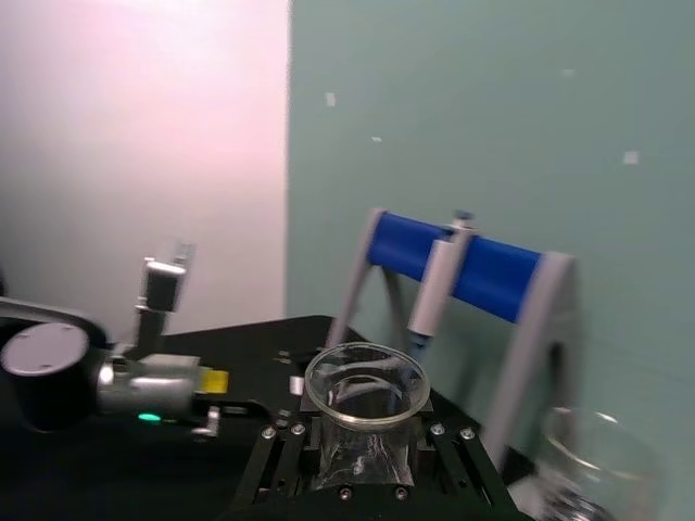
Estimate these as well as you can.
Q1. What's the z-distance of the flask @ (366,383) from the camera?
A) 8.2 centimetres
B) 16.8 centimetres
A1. B) 16.8 centimetres

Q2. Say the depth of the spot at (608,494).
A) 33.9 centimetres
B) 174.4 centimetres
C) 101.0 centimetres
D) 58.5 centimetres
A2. A) 33.9 centimetres

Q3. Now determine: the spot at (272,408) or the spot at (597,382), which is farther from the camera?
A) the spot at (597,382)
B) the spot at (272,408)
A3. A) the spot at (597,382)

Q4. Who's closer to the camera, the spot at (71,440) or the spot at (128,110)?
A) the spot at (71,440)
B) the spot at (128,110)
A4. A) the spot at (71,440)

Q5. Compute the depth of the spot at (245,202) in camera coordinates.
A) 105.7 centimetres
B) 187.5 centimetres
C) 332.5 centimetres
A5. A) 105.7 centimetres

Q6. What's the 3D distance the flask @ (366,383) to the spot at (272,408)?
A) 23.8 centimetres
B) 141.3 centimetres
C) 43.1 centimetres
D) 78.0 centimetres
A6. A) 23.8 centimetres

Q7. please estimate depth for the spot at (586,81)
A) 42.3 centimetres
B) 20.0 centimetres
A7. A) 42.3 centimetres

